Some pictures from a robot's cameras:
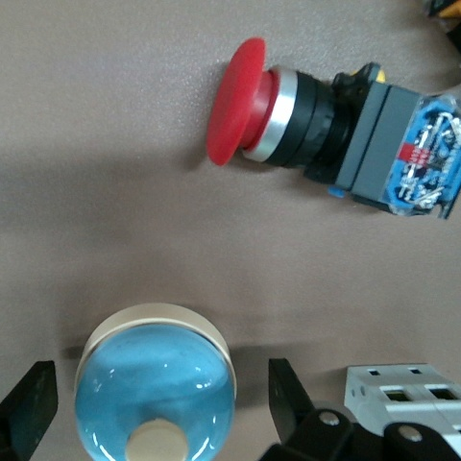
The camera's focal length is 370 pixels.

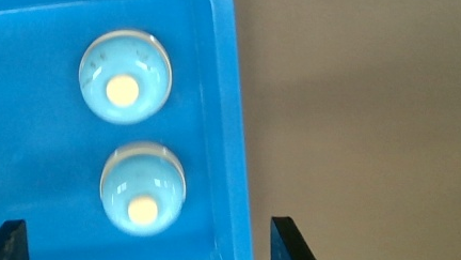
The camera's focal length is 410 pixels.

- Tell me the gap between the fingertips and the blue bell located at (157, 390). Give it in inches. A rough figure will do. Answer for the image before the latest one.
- The blue bell located at (157, 390) is 2 inches away.
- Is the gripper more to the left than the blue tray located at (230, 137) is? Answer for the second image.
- Yes.
